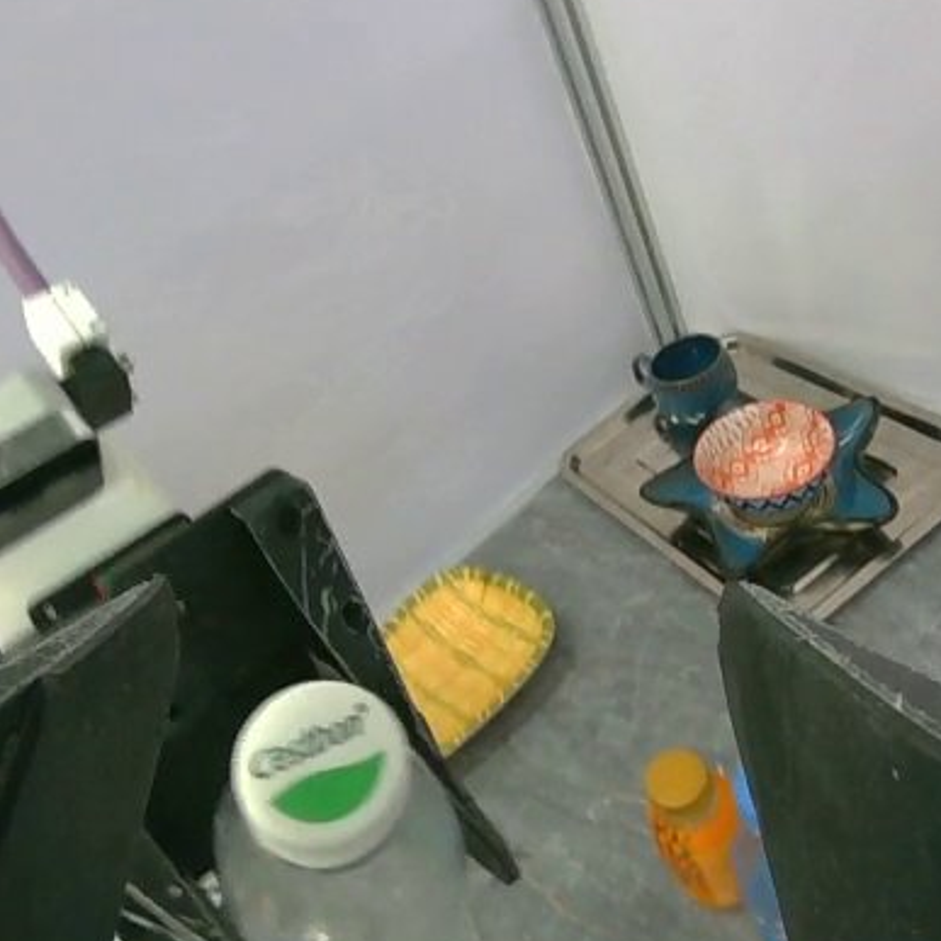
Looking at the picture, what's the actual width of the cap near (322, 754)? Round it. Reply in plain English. About 0.03 m across.
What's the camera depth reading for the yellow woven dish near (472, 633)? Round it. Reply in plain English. Its depth is about 0.86 m.
